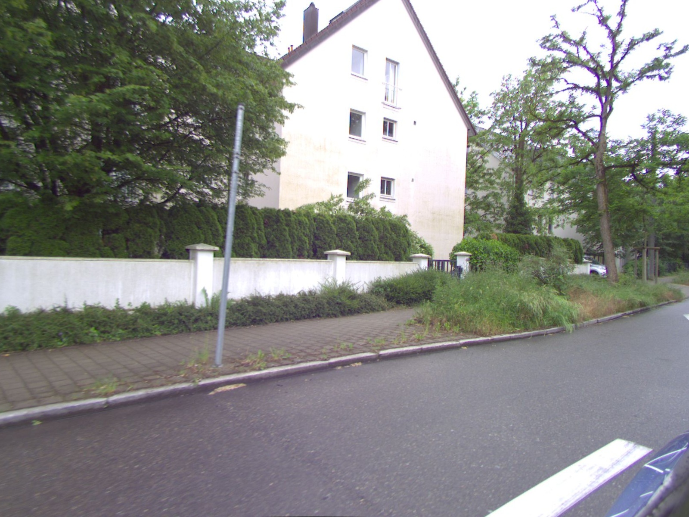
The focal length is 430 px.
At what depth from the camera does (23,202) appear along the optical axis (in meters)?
6.58

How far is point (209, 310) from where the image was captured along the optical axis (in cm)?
784

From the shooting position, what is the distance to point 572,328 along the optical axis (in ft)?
30.9

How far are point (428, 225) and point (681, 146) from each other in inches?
391

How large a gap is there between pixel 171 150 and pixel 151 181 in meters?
0.77

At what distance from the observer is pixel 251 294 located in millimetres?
9214

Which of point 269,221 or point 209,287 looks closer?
point 209,287

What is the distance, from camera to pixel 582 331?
932 cm

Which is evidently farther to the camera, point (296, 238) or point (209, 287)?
point (296, 238)

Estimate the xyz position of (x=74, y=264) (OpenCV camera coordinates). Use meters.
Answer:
(-4.44, 0.09, 6.73)

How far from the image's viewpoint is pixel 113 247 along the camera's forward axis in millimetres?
7602

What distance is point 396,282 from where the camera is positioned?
1194 cm

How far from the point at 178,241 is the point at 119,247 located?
3.58 ft

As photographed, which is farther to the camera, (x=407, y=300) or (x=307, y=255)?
(x=407, y=300)

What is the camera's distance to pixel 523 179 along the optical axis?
28.4 m

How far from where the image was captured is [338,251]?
36.2 feet

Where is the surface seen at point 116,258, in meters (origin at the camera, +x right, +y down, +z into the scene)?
(-3.99, 0.00, 7.21)

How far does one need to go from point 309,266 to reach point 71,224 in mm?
5216

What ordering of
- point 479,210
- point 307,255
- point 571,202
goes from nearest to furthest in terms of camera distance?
point 307,255 → point 571,202 → point 479,210

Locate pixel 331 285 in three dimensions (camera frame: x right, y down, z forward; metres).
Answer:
(-0.34, 0.64, 10.67)

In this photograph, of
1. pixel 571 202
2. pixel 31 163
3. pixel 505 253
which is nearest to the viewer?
pixel 31 163

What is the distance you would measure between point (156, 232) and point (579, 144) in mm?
16222

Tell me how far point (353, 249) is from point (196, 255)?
4934mm
